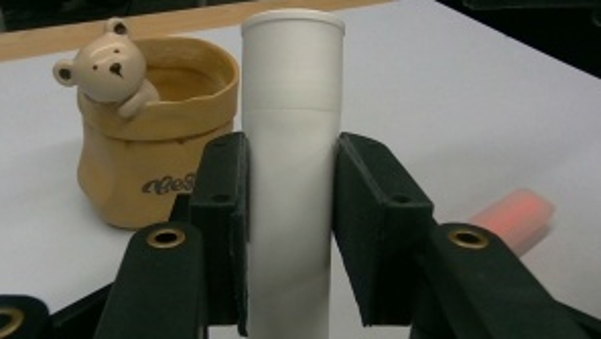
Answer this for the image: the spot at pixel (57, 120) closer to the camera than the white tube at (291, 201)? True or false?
false
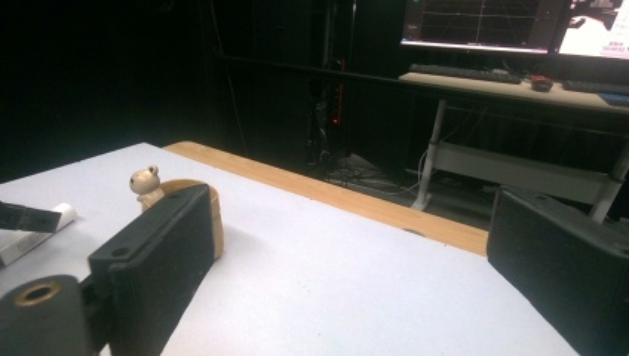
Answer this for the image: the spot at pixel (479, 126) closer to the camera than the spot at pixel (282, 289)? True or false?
false
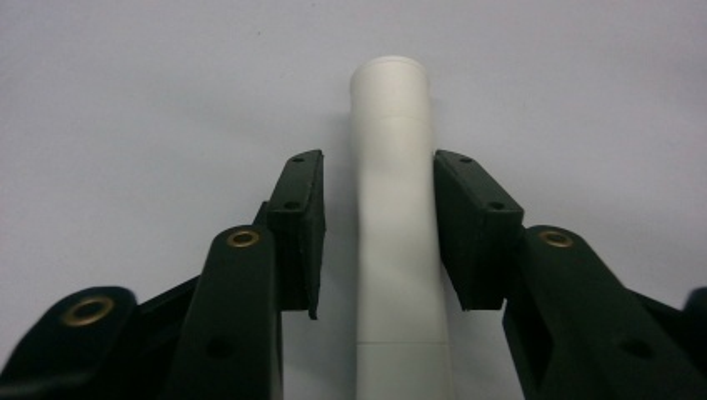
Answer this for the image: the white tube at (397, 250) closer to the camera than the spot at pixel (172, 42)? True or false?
true
